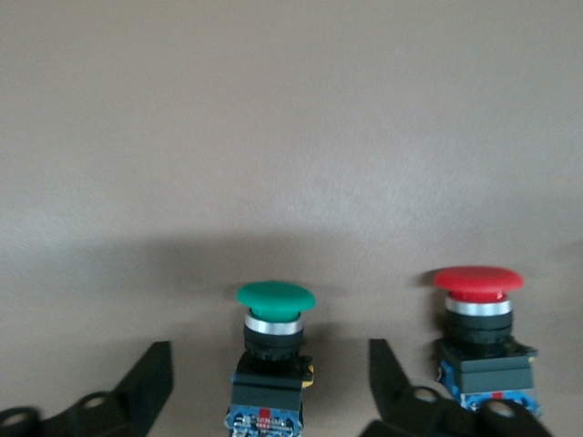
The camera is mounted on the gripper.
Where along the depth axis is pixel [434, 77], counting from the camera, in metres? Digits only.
0.188
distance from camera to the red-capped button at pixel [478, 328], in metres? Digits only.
0.160
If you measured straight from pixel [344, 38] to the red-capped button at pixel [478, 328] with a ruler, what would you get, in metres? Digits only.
0.161
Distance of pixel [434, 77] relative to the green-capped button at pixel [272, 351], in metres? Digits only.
0.164
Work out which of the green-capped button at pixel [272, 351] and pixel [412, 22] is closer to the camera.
green-capped button at pixel [272, 351]
